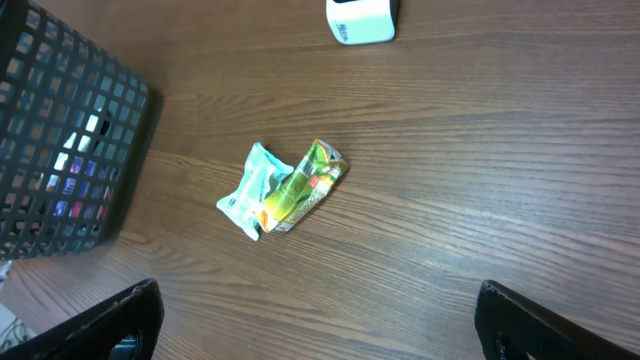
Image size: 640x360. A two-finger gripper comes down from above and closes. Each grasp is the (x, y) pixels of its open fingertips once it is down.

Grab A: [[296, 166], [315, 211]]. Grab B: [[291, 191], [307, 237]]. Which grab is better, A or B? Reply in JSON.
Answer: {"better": "A", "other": "finger_hits_object"}

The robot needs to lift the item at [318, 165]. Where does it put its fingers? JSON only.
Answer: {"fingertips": [[272, 183], [310, 222]]}

